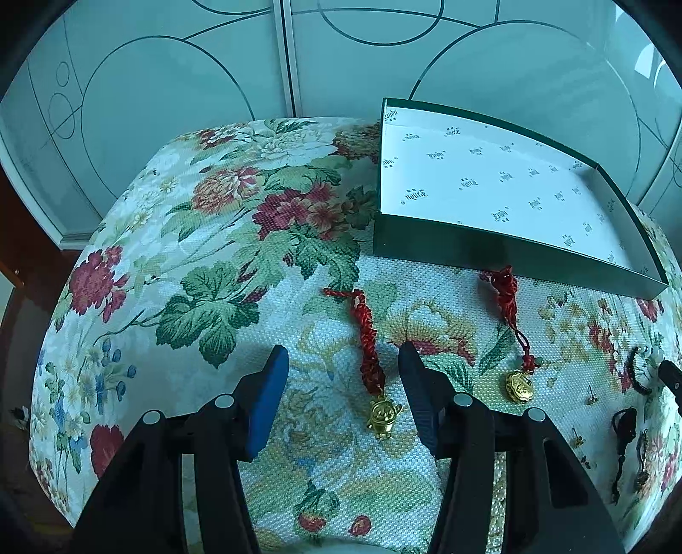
1. Give the depth of the gold charm seen at [371, 356] relative to the camera. No need to be exact.
roughly 12 cm
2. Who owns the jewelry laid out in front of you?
I can't tell that from the photo
3. camera to the empty dark green box seen at [511, 252] distance pls
No need to be exact.
roughly 13 cm
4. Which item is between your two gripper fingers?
A gold charm on a red cord
5. What is the true 3D distance from the empty dark green box seen at [511, 252] to the gold charm seen at [371, 356]? No need to be exact.
roughly 10 cm
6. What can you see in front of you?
A green box, red-corded gold charms, small dark jewelry pieces, and a floral cloth
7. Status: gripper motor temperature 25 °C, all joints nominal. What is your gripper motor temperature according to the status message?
25 °C
